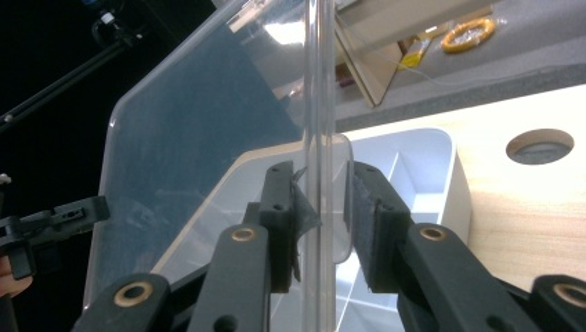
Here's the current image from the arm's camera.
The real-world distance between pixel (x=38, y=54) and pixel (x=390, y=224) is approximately 1509 mm.
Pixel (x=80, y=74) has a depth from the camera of 1219 mm.
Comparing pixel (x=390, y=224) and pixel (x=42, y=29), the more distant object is pixel (x=42, y=29).
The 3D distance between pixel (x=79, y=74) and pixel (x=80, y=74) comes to 5 mm.
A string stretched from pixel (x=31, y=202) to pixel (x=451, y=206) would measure 1307 mm.
